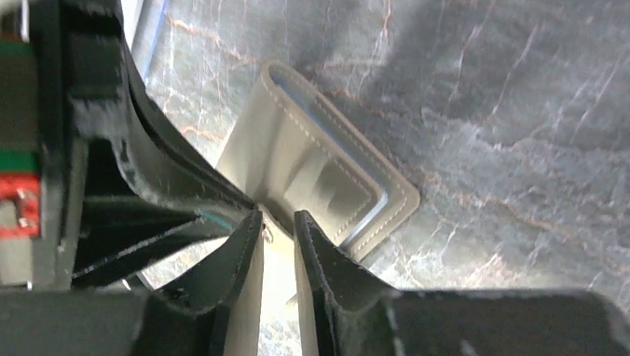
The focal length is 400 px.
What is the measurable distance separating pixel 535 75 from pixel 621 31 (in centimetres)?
2.0

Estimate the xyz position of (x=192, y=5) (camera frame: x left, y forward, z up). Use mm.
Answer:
(61, 193, 86)

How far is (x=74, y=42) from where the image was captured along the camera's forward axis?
0.069 metres

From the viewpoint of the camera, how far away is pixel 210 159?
22.0 cm

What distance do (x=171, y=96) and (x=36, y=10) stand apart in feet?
0.527

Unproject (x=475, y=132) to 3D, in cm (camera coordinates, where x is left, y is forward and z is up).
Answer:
(-5.1, 13.4, 1.5)

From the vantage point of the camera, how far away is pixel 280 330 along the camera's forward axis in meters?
0.226

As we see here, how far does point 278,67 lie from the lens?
170mm

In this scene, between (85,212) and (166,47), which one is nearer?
(85,212)

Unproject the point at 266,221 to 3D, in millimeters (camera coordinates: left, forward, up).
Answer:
(22, 178, -19)

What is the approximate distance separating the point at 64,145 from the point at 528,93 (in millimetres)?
121

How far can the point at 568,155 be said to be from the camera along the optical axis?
12.1 centimetres

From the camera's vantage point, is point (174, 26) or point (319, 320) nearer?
point (319, 320)

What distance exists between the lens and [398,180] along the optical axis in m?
0.155

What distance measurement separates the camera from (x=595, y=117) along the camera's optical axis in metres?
0.115

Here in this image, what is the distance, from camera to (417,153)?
0.483 feet

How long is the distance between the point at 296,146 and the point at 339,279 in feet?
0.282

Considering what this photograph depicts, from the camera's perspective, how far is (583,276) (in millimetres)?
128

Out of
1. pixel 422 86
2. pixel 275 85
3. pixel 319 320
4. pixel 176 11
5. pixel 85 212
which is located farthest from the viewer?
pixel 176 11

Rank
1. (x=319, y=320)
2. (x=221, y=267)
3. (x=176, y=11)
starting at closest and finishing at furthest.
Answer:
1. (x=319, y=320)
2. (x=221, y=267)
3. (x=176, y=11)

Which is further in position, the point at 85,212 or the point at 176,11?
the point at 176,11

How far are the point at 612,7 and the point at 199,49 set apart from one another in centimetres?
16.4

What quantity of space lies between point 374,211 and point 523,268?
2.07 inches
